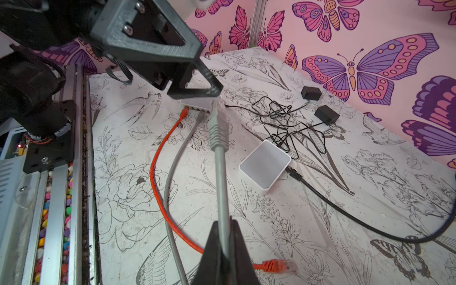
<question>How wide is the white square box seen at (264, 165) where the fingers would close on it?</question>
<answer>2.7 inches.</answer>
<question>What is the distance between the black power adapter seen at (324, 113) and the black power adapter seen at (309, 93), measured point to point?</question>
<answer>3.6 inches.</answer>
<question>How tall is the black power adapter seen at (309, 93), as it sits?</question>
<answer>1.1 inches.</answer>
